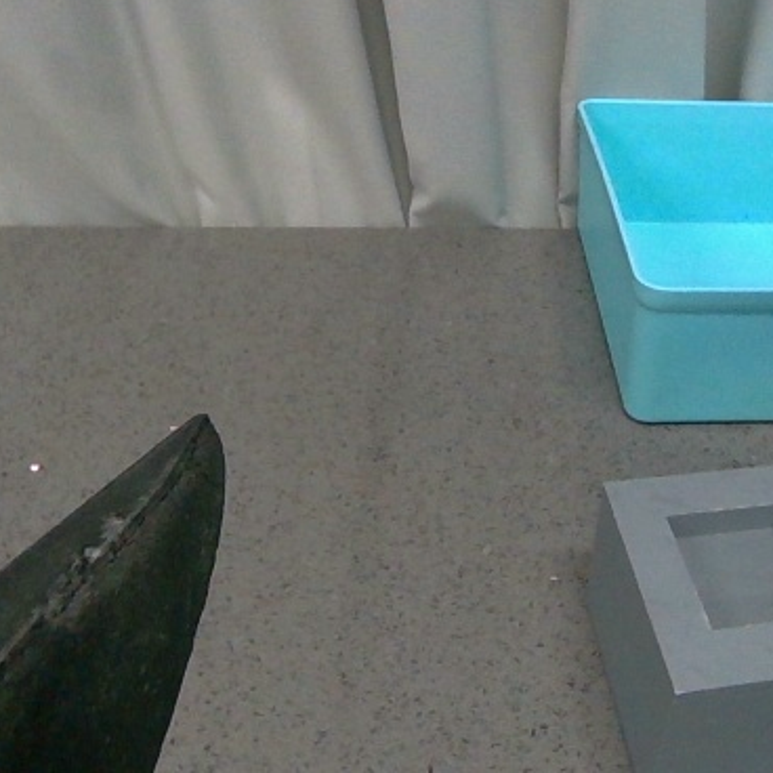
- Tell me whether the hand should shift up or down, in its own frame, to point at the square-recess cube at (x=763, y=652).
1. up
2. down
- 2
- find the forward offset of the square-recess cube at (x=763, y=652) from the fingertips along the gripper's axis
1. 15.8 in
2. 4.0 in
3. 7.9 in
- 2
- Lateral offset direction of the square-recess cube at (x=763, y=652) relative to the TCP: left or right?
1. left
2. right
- 2
